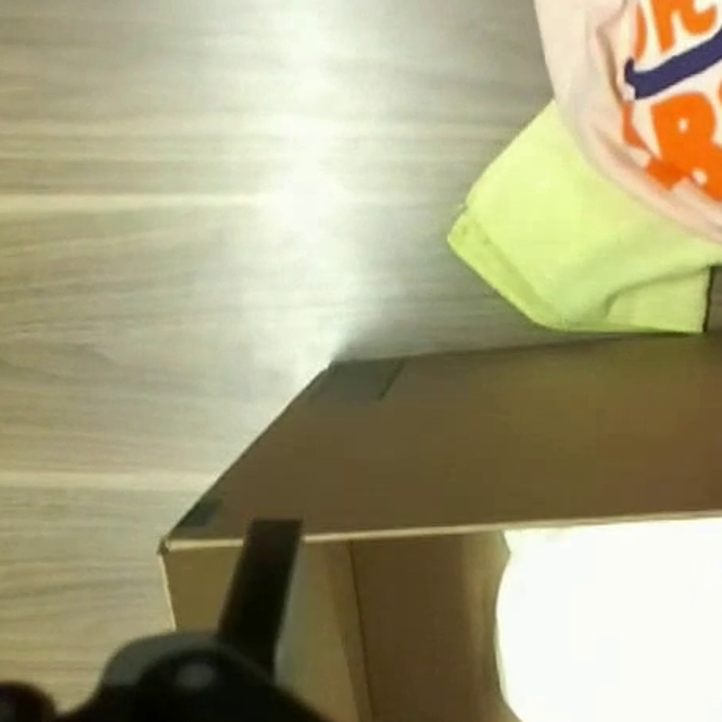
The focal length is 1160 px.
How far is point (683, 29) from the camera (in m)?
0.50
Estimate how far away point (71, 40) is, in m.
0.62
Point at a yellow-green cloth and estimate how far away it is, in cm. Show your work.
Position in the image: (579, 256)
Endpoints: (483, 174), (704, 317)
Size in pixels = sqrt((704 - 483)^2 + (317 - 174)^2) = 263 px
Real size: about 13.5 cm
Distance from the camera = focal length * real size / size in pixels = 1160 * 13.5 / 263 = 59.5 cm
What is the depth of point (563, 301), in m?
0.60
